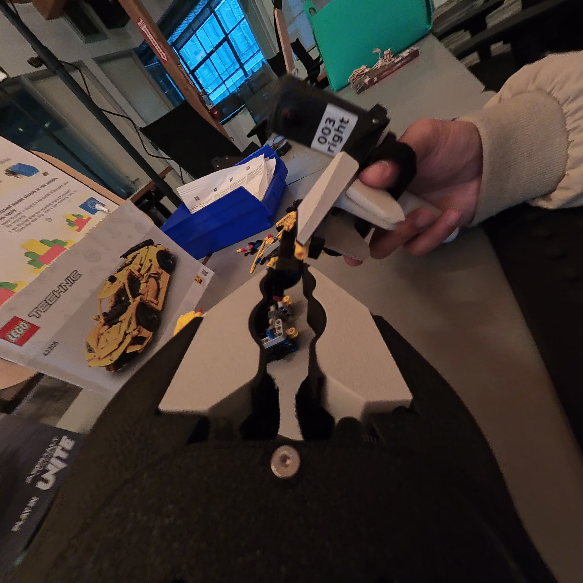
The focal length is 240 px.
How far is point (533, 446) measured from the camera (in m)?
0.13

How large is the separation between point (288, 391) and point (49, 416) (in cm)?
298.4

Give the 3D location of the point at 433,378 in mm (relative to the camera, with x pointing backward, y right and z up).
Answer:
(-71, 41, -25)

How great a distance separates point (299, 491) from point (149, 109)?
6208 millimetres

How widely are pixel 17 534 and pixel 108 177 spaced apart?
4804mm

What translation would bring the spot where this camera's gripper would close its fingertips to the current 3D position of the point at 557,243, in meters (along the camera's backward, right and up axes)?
(-0.022, 0.190, 0.020)

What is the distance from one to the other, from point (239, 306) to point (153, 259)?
395 millimetres

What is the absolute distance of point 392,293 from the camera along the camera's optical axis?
0.811 ft

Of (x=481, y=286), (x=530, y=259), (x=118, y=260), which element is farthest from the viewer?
(x=118, y=260)

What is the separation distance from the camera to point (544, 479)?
0.12m

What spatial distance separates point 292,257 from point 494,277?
0.18m

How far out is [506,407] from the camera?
14.9 centimetres

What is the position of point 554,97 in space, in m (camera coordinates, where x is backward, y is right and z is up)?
(-0.165, 0.177, 0.131)

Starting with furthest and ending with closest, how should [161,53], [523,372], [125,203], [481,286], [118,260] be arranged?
[161,53]
[125,203]
[118,260]
[481,286]
[523,372]

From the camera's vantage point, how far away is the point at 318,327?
10.7cm

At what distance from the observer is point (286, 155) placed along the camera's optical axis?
0.84m

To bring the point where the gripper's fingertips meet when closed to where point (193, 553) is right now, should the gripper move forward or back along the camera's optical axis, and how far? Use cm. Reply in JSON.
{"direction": "back", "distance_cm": 11.4}

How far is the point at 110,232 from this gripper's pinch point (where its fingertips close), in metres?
0.37

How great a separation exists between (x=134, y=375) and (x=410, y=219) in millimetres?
199

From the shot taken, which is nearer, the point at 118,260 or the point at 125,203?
the point at 118,260

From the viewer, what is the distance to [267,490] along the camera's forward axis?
0.150 ft

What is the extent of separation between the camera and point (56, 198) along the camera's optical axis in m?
0.39

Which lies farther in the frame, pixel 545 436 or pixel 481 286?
pixel 481 286

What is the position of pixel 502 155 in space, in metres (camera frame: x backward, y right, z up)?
(-0.173, 0.149, 0.096)

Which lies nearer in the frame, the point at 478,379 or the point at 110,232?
the point at 478,379

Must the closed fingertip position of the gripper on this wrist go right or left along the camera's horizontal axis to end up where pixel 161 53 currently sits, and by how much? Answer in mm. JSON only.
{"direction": "left", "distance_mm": 1775}

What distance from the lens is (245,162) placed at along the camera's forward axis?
0.62 m
